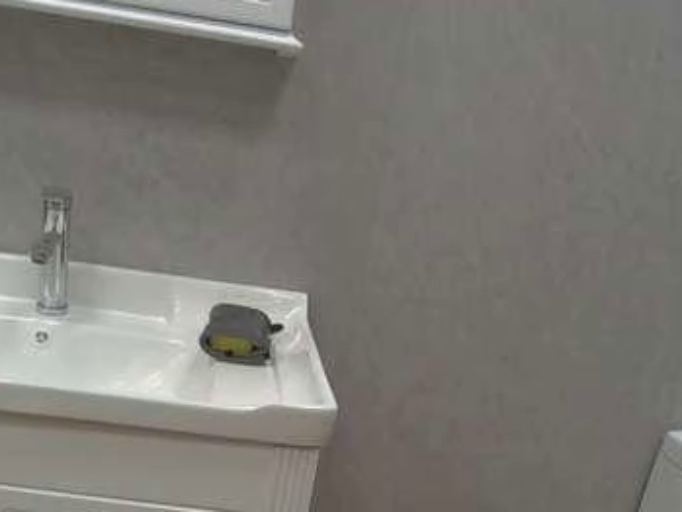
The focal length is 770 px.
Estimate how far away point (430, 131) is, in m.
1.227
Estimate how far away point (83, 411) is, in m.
0.832
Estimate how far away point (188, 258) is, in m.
1.273
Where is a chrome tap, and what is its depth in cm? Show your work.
Location: (47, 253)
Endpoints: (47, 315), (52, 188)
Span in pixels = √((52 − 47)² + (315 − 188)²) = 127 px
Physical span ≈ 19.9 cm
Depth = focal length × physical span / span in pixels = 770 × 19.9 / 127 = 120.7 cm
